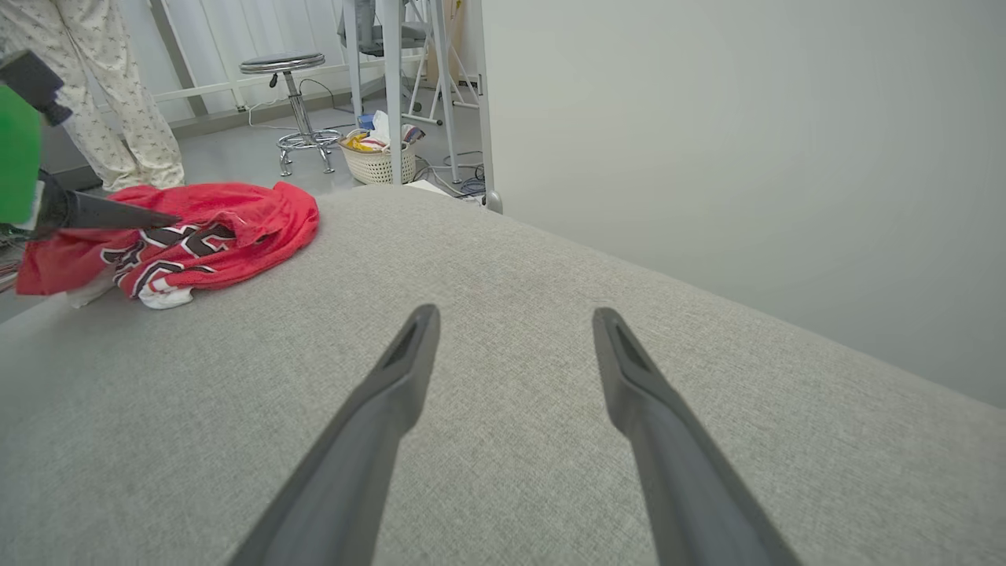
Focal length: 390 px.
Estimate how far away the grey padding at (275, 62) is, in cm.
145.8
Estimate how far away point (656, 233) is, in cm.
53.8
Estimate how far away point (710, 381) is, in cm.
21.5
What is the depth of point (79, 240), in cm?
29.7
